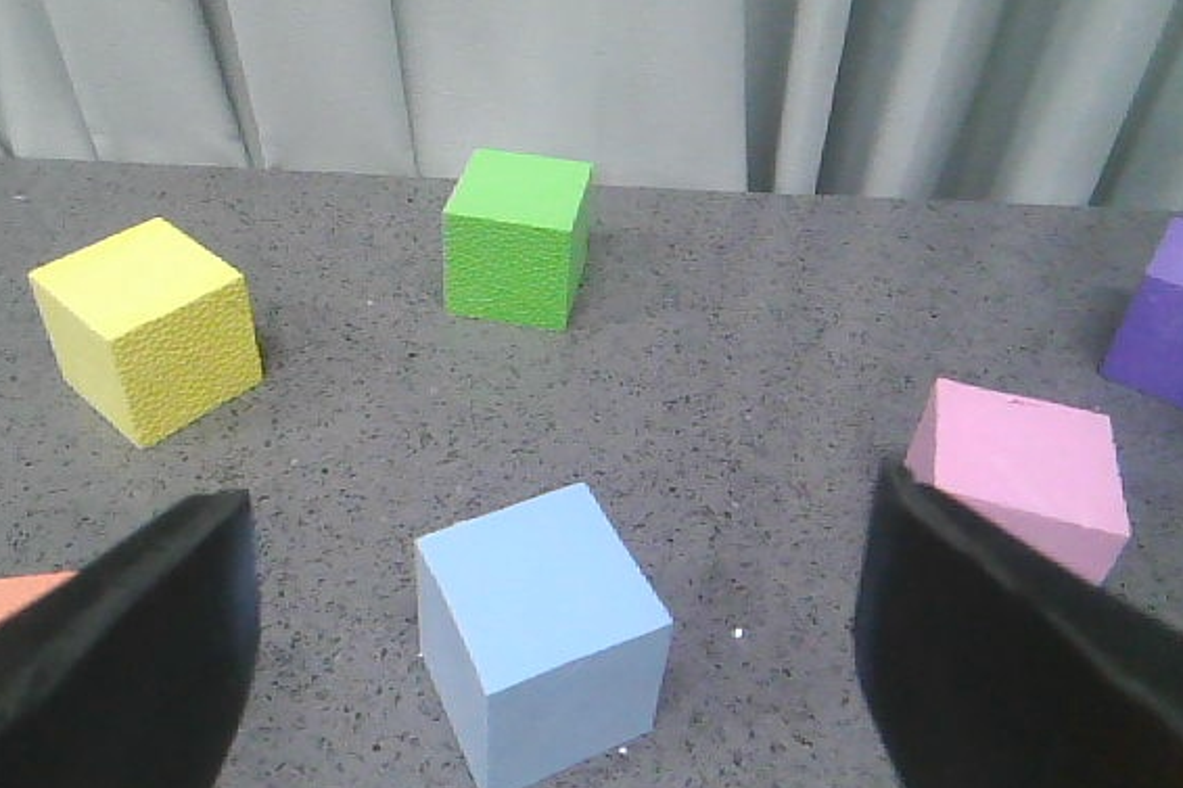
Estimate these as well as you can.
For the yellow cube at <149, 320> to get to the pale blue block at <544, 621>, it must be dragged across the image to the right.
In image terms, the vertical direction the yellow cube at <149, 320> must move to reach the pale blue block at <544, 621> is down.
